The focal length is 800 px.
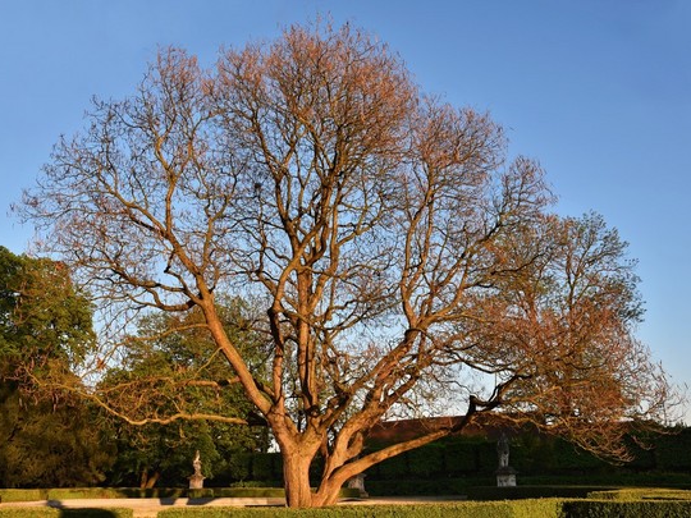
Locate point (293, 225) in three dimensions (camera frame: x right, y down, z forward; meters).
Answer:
(-1.13, -0.72, 17.33)

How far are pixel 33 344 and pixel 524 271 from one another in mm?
24642

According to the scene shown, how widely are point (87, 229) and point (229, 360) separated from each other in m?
3.84

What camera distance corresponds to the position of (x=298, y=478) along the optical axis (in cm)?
1629

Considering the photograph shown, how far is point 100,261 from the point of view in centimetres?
1545

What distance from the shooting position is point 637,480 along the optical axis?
32012mm

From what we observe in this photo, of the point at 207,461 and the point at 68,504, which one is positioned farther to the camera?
the point at 207,461

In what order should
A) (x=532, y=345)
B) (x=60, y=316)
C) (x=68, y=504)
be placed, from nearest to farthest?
1. (x=532, y=345)
2. (x=68, y=504)
3. (x=60, y=316)

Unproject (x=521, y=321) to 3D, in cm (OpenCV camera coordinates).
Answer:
(334, 119, 1522)

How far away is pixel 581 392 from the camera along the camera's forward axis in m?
15.8

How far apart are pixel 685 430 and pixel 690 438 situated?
14.3 inches

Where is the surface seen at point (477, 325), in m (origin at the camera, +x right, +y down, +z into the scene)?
(2.72, 1.37, 16.44)

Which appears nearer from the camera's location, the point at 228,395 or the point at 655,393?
the point at 655,393

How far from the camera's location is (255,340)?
19520mm

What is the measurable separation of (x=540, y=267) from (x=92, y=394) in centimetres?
976

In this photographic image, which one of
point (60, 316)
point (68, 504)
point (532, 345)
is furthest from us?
point (60, 316)

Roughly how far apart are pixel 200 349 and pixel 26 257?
64.4ft

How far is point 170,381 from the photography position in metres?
15.5

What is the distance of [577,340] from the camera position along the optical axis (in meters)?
15.5

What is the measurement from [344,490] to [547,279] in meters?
12.8

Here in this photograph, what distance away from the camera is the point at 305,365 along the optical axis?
16.8 metres

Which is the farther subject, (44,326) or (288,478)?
(44,326)

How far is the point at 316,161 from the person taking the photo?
16.9 metres
